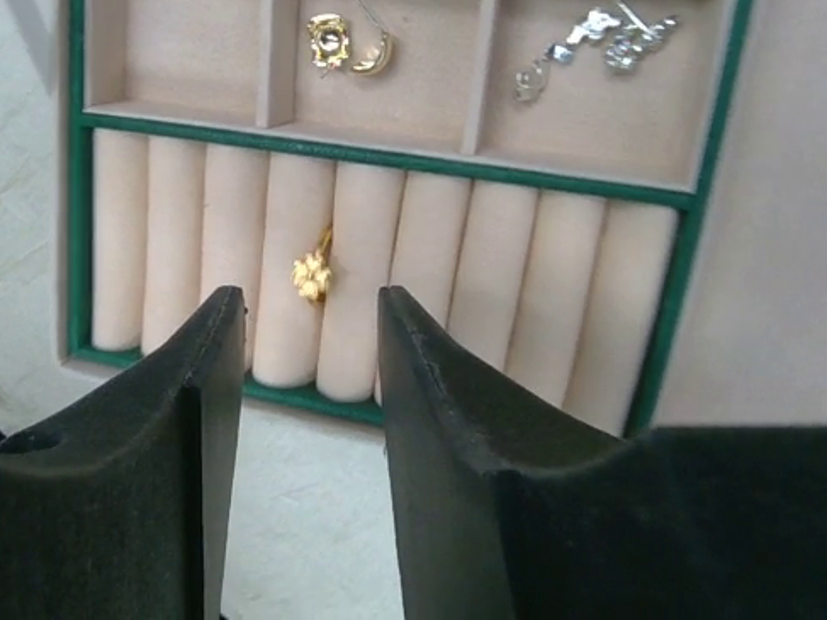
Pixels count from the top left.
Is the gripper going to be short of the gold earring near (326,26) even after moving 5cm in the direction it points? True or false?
True
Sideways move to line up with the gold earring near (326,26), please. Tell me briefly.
Roughly 0.4cm to the right for the gold earring near (326,26).
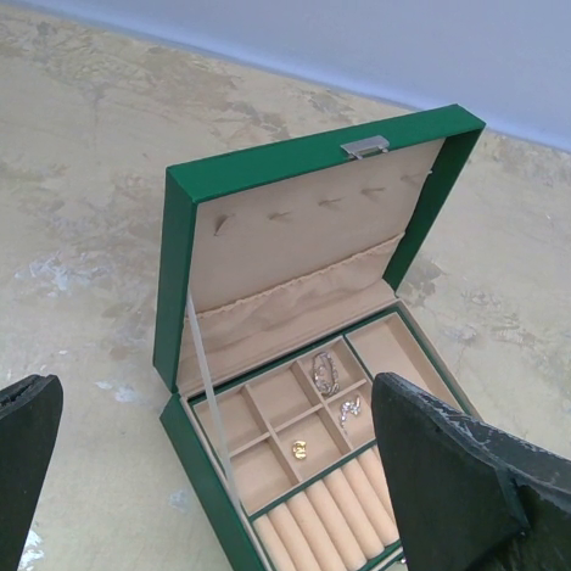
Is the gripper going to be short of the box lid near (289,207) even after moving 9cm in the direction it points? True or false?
True
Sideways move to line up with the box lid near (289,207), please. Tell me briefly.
Roughly 3.7cm to the right for the box lid near (289,207).
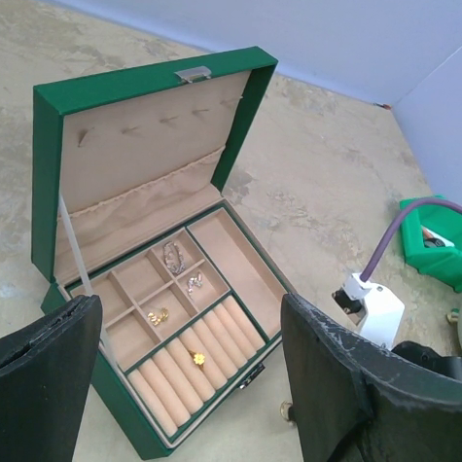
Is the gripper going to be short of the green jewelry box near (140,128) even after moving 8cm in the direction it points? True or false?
True
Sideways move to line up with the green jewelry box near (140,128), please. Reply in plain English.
Roughly 4.8cm to the left for the green jewelry box near (140,128).
